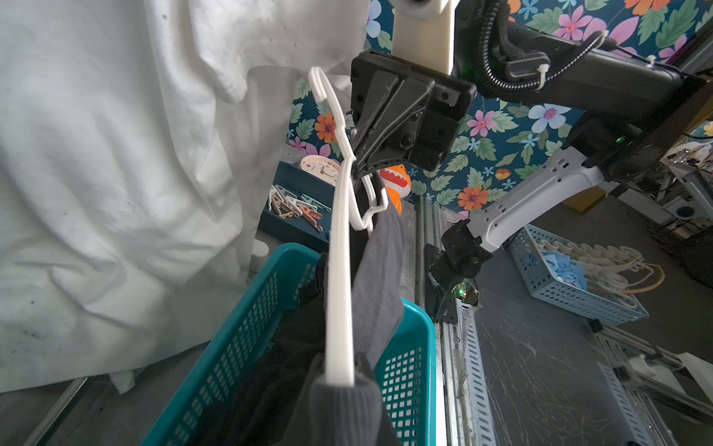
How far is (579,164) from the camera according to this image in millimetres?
359

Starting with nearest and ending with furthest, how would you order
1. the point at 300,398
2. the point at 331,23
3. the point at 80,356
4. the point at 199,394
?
1. the point at 300,398
2. the point at 331,23
3. the point at 199,394
4. the point at 80,356

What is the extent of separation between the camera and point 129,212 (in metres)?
0.25

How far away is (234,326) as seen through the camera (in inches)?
10.85

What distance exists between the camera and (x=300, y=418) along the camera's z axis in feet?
0.20

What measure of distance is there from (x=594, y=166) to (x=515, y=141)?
38.0cm

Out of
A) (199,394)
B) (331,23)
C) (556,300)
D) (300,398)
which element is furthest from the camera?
(556,300)

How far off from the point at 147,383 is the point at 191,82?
1.065 ft

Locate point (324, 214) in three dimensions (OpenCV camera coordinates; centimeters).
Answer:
(-5.0, -2.3, 59.6)

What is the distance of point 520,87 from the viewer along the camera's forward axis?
24.5 cm

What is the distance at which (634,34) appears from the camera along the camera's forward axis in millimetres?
515

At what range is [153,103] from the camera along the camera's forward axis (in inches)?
8.54

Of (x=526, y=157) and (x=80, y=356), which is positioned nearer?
(x=80, y=356)

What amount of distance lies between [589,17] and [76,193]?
0.89 metres

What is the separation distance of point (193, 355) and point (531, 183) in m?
0.56

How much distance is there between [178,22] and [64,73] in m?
0.10

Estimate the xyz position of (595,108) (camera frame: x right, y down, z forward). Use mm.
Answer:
(301, -131, 298)

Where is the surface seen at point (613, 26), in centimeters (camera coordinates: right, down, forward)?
(55.6, -38.4, 51.4)

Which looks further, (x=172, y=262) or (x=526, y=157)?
(x=526, y=157)

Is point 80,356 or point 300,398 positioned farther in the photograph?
point 80,356

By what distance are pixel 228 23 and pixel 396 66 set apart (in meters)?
0.13

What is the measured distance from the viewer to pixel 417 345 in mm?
367

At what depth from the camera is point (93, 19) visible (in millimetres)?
173
